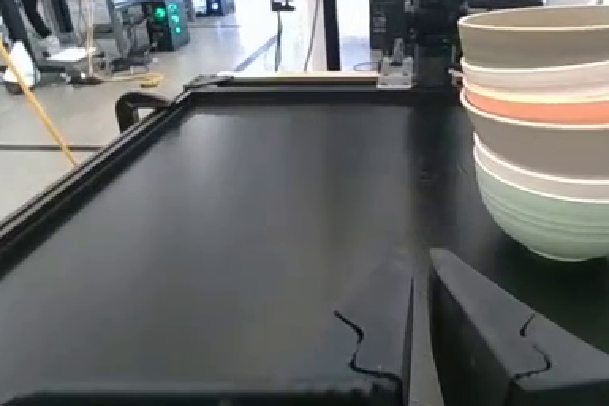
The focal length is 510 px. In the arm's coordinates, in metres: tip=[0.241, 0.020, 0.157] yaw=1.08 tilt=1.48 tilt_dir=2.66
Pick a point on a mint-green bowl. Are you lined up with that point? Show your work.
Mint-green bowl: at (574, 229)
Spot straight below the gripper: below the image
Error right in the image ~ 0.115 m
Error up in the image ~ 0.195 m
Image right, in the arm's axes = (cos(yaw), sin(yaw)) = (cos(1.08), sin(1.08)) = (0.471, 0.882)
Image up, in the arm's axes = (-sin(yaw), cos(yaw)) = (-0.882, 0.471)
Move = error right * image right + error up * image up = 0.115 * (0.471, 0.882) + 0.195 * (-0.882, 0.471) = (-0.118, 0.193) m
Goal = tip + move = (0.241, 0.020) + (-0.118, 0.193) = (0.123, 0.213) m
Distance to move = sqrt((-0.118)**2 + 0.193**2) = 0.226 m
Lined up (within 0.02 m)? 0.226 >= 0.02, so no
